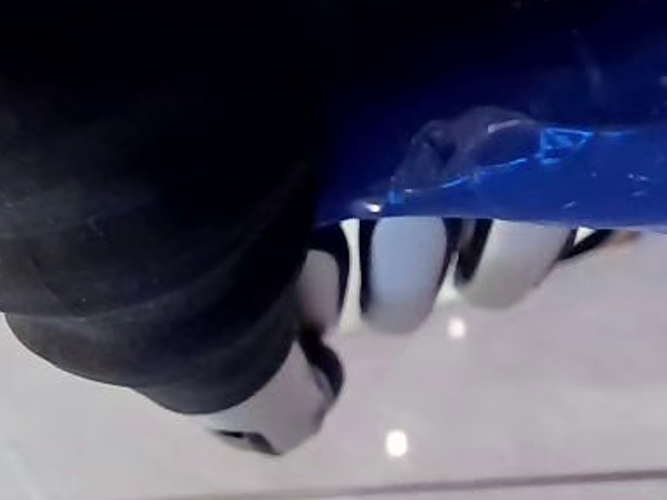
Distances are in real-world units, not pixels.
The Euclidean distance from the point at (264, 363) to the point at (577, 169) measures 58 millimeters.
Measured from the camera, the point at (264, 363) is 91 millimeters away.
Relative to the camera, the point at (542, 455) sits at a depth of 508 millimeters.
